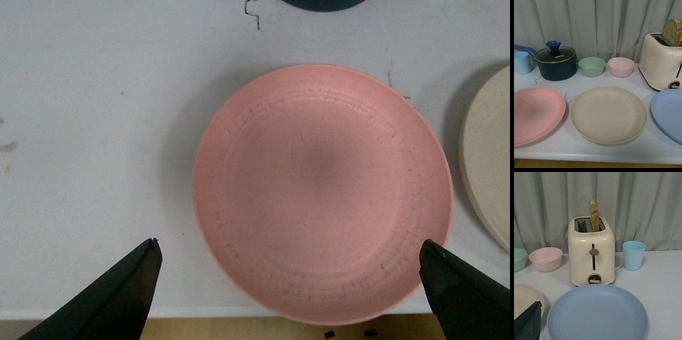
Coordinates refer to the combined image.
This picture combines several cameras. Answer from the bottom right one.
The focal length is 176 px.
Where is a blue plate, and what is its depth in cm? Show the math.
Pixel: (596, 322)
Opposite edges: (547, 324), (647, 324)
Size in the image = 647 - 547 = 100 px
Actual size ~ 22.0 cm
Depth = focal length * actual size / size in the image = 176 * 22.0 / 100 = 38.7 cm
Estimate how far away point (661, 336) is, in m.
0.378
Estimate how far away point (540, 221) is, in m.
0.620
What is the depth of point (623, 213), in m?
0.633
